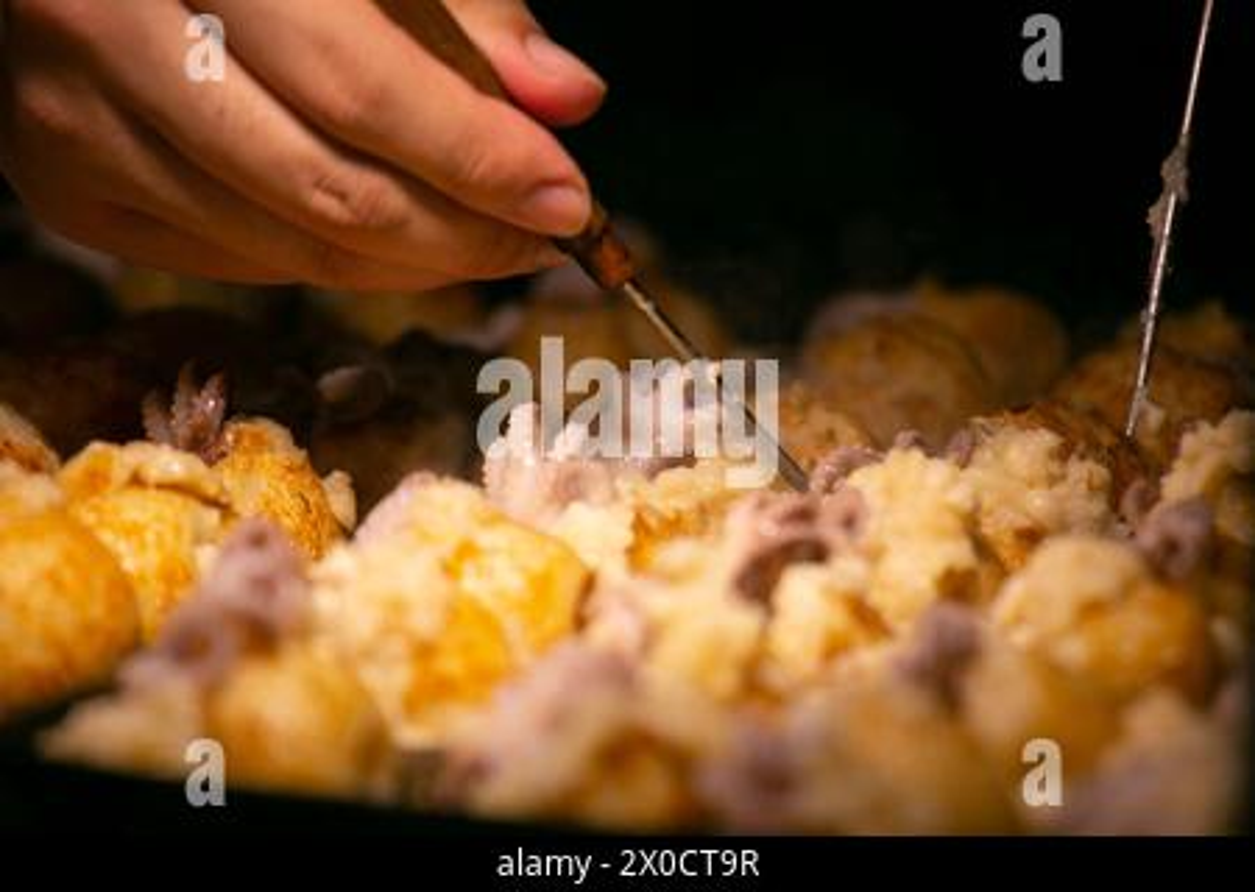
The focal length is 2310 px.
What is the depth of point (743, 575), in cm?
37.7
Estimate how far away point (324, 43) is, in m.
0.42
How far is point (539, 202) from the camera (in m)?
0.43
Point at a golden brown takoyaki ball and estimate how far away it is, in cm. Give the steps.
Pixel: (444, 600)
Edges: (341, 650), (561, 544)
Size in pixels = sqrt((561 - 341)**2 + (650 - 544)**2) = 244 px
Real size ~ 4.0 cm
Distance = focal length * real size / size in pixels = 2310 * 4.0 / 244 = 37.9 cm
